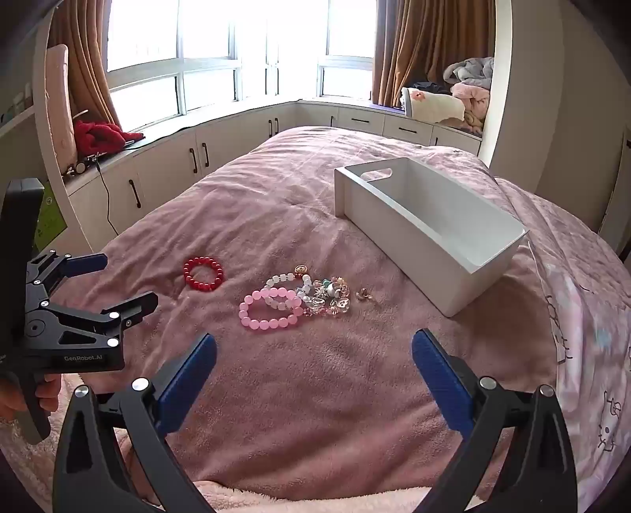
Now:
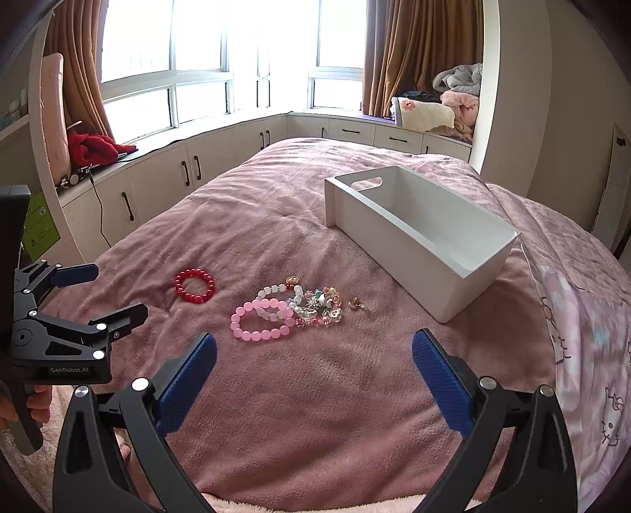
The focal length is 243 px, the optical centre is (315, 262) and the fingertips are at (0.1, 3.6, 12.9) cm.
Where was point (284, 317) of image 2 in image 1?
[293, 306]
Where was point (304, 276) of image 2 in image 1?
[313, 265]
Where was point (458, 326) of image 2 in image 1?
[464, 320]
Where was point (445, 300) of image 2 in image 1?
[452, 295]
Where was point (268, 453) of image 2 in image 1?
[273, 442]
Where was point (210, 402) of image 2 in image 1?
[217, 390]
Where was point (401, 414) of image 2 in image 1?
[405, 406]
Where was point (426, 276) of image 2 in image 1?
[434, 269]
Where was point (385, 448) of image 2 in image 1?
[388, 440]
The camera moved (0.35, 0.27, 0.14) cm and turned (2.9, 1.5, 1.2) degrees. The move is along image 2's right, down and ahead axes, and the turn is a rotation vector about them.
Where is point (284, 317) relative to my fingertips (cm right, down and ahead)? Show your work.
In image 1: (293, 306)
Lens distortion: small
Corrected for the turn = (293, 306) rotated by (-2.9, -1.5, -1.2) degrees = (287, 319)
Parallax in x = 287 - 284 = 3 px, too small to triangulate
Estimated depth: about 29.8 cm
Right of the camera: about -3.8 cm
Down from the camera: about 6.9 cm
Offset = (right, down, depth) - fingertips = (-3.8, 6.9, 29.8) - (0.1, 3.6, 12.9) = (-3.9, 3.3, 16.9) cm
Would closing now pinch that exact spot? no
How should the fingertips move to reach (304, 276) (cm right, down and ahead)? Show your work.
In image 1: (313, 265)
Lens distortion: small
Corrected for the turn = (313, 265) rotated by (-2.9, -1.5, -1.2) degrees = (307, 277)
Parallax in x = 307 - 304 = 3 px, too small to triangulate
Estimated depth: about 35.5 cm
Right of the camera = (x - centre x) * depth / focal length = (304 - 315) * 35.5 / 243 = -1.6 cm
Down from the camera = (y - centre y) * depth / focal length = (276 - 262) * 35.5 / 243 = 2.0 cm
Offset = (right, down, depth) - fingertips = (-1.6, 2.0, 35.5) - (0.1, 3.6, 12.9) = (-1.7, -1.6, 22.6) cm
Would closing now pinch that exact spot? no
